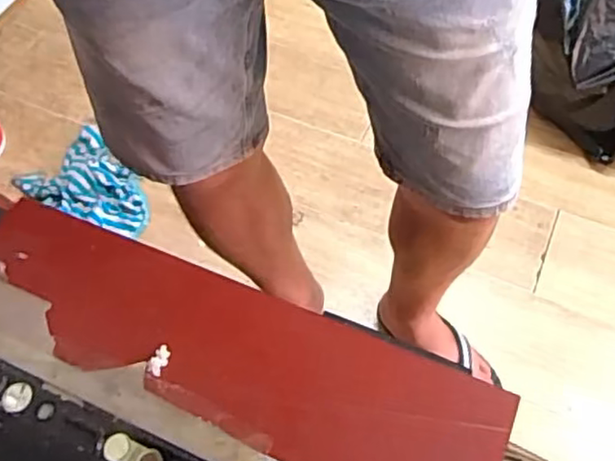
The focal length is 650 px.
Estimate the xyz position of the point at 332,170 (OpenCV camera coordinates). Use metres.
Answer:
(0.050, -0.118, 1.277)

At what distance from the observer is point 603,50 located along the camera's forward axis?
1140mm

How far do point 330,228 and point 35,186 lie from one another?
58.2 cm

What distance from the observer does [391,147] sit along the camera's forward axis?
2.049ft

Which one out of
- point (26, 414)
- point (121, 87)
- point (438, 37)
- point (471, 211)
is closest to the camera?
point (26, 414)

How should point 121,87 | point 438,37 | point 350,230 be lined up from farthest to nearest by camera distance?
point 350,230 > point 121,87 > point 438,37

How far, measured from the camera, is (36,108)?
4.613 feet

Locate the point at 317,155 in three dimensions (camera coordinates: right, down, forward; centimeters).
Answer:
(2.0, -14.7, 128.2)

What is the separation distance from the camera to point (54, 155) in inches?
52.69

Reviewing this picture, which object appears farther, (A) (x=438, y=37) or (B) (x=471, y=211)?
(B) (x=471, y=211)

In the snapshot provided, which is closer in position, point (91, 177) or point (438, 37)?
point (438, 37)

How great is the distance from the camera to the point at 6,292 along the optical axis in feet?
0.421

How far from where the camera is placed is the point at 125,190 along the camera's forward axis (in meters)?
1.256

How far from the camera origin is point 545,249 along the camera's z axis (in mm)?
1183

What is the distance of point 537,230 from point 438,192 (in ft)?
2.115

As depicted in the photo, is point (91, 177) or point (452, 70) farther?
point (91, 177)

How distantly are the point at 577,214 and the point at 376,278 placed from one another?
1.304ft

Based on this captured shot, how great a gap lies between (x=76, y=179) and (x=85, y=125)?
5.35 inches

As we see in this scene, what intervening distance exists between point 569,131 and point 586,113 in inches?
1.79

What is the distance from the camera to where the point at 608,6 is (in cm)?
112.5

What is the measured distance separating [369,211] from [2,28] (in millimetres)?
961

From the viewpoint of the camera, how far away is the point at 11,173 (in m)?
1.318

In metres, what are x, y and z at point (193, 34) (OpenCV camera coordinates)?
(-0.091, -0.156, 0.521)
